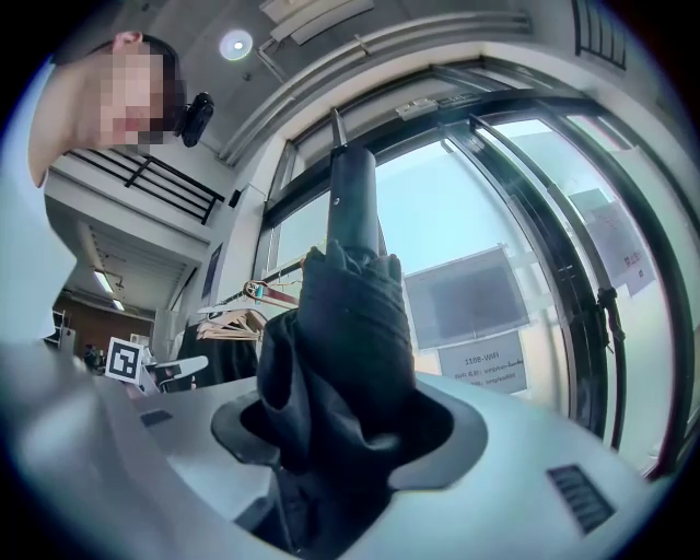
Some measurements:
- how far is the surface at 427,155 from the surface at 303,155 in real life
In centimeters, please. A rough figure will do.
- about 234 cm
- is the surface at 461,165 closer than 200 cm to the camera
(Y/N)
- Y
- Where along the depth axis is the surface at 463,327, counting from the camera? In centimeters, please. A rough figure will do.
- about 50 cm
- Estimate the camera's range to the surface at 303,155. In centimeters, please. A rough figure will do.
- about 226 cm
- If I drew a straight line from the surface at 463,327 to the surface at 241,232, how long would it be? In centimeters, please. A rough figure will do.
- about 160 cm
